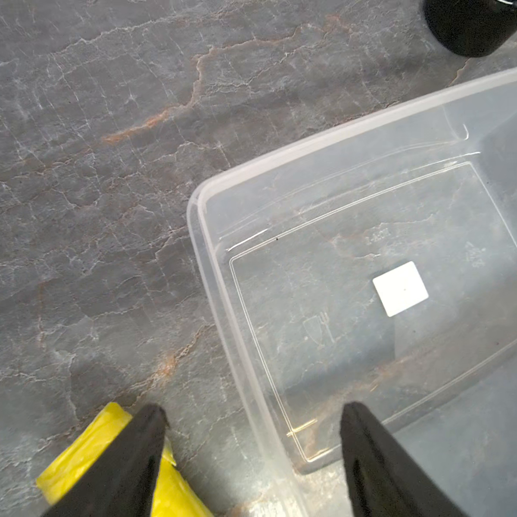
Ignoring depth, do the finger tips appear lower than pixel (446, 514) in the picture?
No.
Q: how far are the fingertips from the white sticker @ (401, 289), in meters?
The gap is 0.190 m.
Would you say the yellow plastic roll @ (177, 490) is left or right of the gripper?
Left for the yellow plastic roll @ (177, 490).
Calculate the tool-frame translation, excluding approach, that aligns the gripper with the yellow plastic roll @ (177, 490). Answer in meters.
You'd move 0.039 m to the left and 0.093 m down.
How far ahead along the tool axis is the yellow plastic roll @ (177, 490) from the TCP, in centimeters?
2.5 cm along the approach axis.
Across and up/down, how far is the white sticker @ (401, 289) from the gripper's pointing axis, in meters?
The alignment correction needed for the white sticker @ (401, 289) in the gripper's frame is 0.125 m to the right and 0.042 m down.
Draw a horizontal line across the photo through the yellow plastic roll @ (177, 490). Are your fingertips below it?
No.
